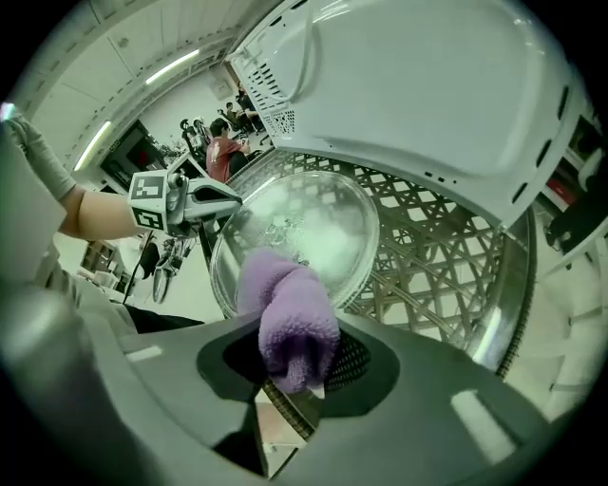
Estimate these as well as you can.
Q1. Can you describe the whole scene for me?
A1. A gripper in the foreground holds a fluffy purple cloth beside a clear round dish on a patterned table, while another gripper with black-and-white square markers reaches in from the left. A large white plastic object with slotted holes stands at the back of the table. Beyond it is a brightly lit room where someone in a red top is sitting.

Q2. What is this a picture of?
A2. It is a fisheye view of two grippers working around a transparent round dish, one of them holding a purple cloth, in an indoor room with people in the background.

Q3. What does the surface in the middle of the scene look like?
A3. It is a grey tabletop with a geometric, lattice-like pattern of pale shapes.

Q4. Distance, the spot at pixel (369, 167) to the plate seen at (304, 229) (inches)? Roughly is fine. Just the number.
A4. 5

